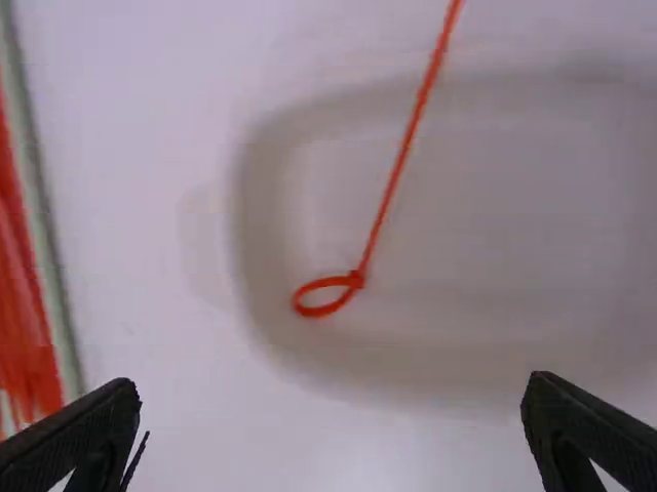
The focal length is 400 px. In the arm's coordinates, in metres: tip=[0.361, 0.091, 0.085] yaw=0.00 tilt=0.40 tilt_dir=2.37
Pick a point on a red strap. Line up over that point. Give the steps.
Red strap: at (352, 282)
Where the gripper would land: (401, 279)
Gap right in the picture ≈ -0.026 m
Gap up in the picture ≈ -0.003 m
Picture right, in the arm's axes = (cos(yaw), sin(yaw)) = (cos(0.00), sin(0.00)) = (1.000, 0.000)
Picture up, in the arm's axes = (-sin(yaw), cos(yaw)) = (0.000, 1.000)
Move = gap right × picture right + gap up × picture up = -0.026 × (1.000, 0.000) + (-0.003) × (0.000, 1.000) = (-0.026, -0.003) m
Goal = tip + move = (0.361, 0.091) + (-0.026, -0.003) = (0.335, 0.088) m
Length of the move = √((-0.026)² + (-0.003)²) = 0.026 m
Lined up before the move (within 0.02 m)? 0.026 ≥ 0.02, so no
